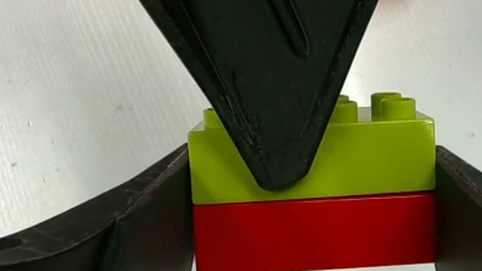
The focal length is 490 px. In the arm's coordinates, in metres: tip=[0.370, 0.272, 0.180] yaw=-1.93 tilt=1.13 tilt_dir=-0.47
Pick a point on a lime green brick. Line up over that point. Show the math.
Lime green brick: at (379, 147)
Where the gripper would land: (312, 154)
Error right in the picture ≈ 0.012 m
Error up in the picture ≈ -0.001 m
Picture right, in the arm's axes = (cos(yaw), sin(yaw)) = (cos(-1.93), sin(-1.93)) = (-0.352, -0.936)
Picture up, in the arm's axes = (-sin(yaw), cos(yaw)) = (0.936, -0.352)
Move = error right × picture right + error up × picture up = 0.012 × (-0.352, -0.936) + (-0.001) × (0.936, -0.352) = (-0.005, -0.011) m
New position = tip + move = (0.370, 0.272) + (-0.005, -0.011) = (0.365, 0.261) m
Distance to move = √((-0.005)² + (-0.011)²) = 0.012 m
Already lined up (within 0.02 m)? 0.012 < 0.02, so yes
